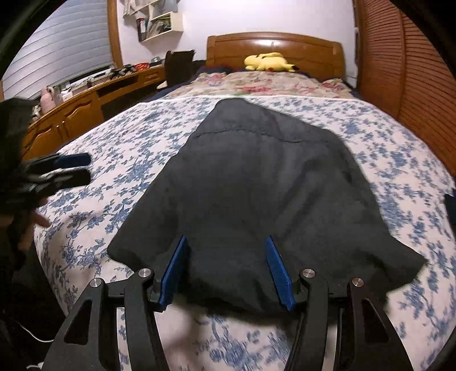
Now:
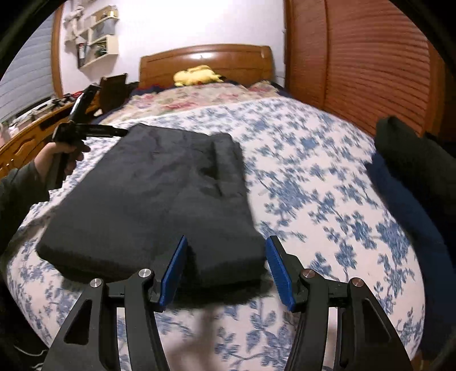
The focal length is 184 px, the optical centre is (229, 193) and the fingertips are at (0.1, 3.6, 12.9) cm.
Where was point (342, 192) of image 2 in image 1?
[429, 218]
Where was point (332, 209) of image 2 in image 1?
[422, 235]
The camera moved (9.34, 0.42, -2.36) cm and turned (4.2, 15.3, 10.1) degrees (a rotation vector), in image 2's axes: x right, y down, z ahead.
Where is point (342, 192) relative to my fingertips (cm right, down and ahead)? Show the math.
Match in image 1: (429, 218)
Lens distortion: too large to triangulate
Estimated depth ≈ 25.8 cm
Right of the camera ≈ 18.3 cm
Down from the camera ≈ -0.3 cm
Offset = (right, down, depth) - fingertips = (18.3, -0.3, 25.8) - (0.1, 3.6, 12.9) = (18.2, -3.9, 12.9) cm
If I closed now, would that point be between the fingertips? no
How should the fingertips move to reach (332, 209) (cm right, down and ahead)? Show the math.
Match in image 1: (422, 235)
Lens distortion: too large to triangulate
Estimated depth ≈ 23.0 cm
Right of the camera ≈ 14.4 cm
Down from the camera ≈ 2.2 cm
Offset = (right, down, depth) - fingertips = (14.4, 2.2, 23.0) - (0.1, 3.6, 12.9) = (14.3, -1.4, 10.1) cm
If I closed now, would that point be between the fingertips? no
